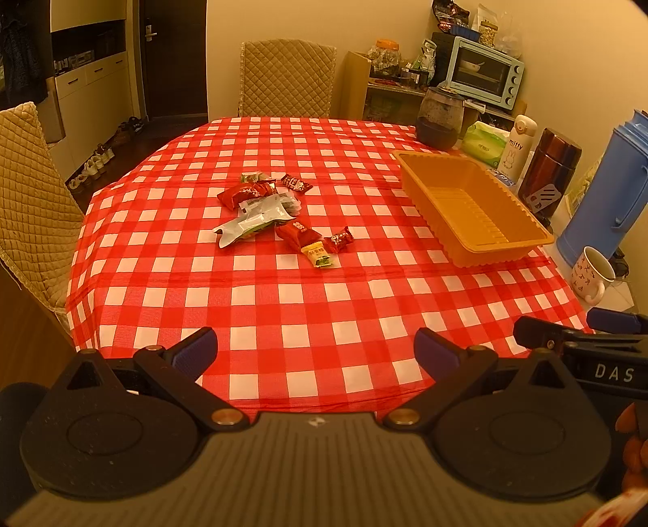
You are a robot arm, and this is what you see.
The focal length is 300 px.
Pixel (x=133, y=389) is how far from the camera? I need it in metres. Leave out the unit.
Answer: 0.079
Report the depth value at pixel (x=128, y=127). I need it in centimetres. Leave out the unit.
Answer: 236.6
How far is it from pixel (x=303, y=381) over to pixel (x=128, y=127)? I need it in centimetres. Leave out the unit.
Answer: 310.4
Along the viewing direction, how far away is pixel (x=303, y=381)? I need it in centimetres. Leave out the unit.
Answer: 27.2
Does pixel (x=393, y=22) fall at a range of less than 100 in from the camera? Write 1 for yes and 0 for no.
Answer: 1
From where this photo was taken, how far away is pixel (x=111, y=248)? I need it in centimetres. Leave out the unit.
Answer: 37.0
